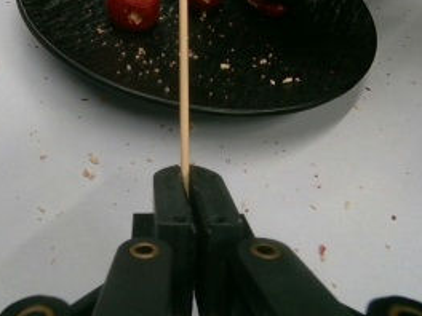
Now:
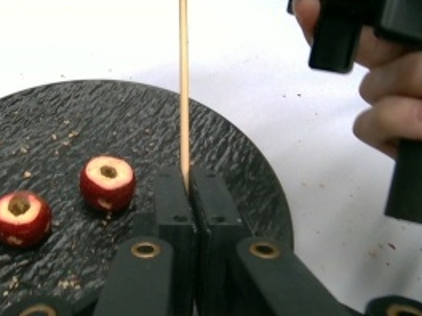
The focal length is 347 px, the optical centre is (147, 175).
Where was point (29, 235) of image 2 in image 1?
[149, 12]
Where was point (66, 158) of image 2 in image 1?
out of view
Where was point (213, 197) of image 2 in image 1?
on the gripper
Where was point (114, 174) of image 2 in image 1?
out of view
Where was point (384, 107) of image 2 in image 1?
out of view
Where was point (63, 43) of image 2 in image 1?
out of view
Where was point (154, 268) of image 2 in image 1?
on the gripper
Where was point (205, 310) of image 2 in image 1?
on the gripper
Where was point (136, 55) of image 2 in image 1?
out of view
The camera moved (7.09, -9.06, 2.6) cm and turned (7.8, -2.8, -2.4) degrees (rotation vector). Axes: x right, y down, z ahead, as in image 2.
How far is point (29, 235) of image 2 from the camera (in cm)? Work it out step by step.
In image 1: (149, 12)
Lens distortion: small
With the camera's turn undone = (149, 12) rotated by (-7.8, 2.8, 2.4) degrees = (171, 67)
Parallax in y = 67 − 235 = -168 px
Pixels from centre = 67 − 175 = -108 px
Depth = (focal length × move down − pixels from centre × move ahead) ÷ parallax = (347 × (-9.06) − (-108) × 2.6) ÷ (-168) = (-3143.82 − (-280.8)) ÷ (-168) = -2863.02 ÷ (-168) = 17.0 cm
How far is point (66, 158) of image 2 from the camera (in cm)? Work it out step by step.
In image 1: out of view, so can't triangulate
Depth ≈ 22.0 cm
